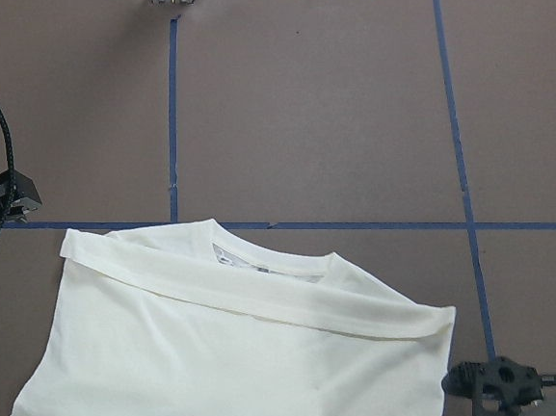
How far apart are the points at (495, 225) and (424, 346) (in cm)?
21.2
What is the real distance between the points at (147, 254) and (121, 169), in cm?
13.9
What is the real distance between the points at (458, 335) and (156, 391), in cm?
38.6
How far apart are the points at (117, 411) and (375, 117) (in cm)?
55.9
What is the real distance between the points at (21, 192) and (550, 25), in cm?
88.9
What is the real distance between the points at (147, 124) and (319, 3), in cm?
34.1
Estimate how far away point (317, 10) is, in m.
1.030
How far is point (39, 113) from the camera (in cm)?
96.6
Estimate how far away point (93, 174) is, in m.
0.929
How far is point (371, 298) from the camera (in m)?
0.847
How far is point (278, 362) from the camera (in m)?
0.814
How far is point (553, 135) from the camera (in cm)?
95.3
